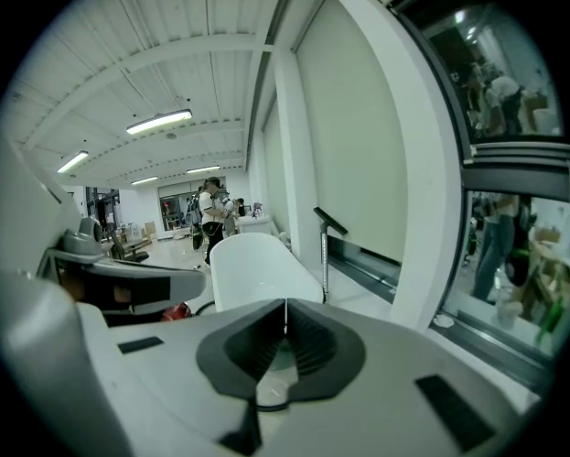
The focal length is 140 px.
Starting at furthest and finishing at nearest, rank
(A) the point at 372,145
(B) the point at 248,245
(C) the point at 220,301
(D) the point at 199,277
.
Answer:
(B) the point at 248,245, (C) the point at 220,301, (A) the point at 372,145, (D) the point at 199,277

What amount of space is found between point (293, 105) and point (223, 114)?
7.279 feet

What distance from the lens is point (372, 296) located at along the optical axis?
0.653 meters

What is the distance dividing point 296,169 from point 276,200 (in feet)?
4.068

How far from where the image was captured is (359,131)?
1.801 ft

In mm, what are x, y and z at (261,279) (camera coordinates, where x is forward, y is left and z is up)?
(1359, 244, -524)

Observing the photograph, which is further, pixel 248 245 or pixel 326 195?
pixel 248 245

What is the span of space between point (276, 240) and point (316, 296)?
865mm

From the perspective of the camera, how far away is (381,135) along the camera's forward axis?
1.459ft

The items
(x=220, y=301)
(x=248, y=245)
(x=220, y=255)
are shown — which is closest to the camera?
(x=220, y=301)

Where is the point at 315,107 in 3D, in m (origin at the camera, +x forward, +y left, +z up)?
(0.820, -0.221, 0.897)

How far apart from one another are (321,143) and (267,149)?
5.982 feet

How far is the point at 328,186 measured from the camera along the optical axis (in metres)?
0.890

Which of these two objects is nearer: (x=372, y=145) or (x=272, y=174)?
(x=372, y=145)

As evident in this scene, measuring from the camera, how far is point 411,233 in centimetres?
25.2

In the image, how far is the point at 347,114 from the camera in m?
0.581

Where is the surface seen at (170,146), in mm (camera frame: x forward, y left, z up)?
(2810, 3113, 2203)

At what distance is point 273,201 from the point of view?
2.430 metres

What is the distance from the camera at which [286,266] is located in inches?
45.16

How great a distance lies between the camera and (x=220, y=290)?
0.723 meters

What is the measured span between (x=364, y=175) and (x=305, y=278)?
2.243ft

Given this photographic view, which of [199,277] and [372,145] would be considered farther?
[372,145]

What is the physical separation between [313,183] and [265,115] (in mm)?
2021
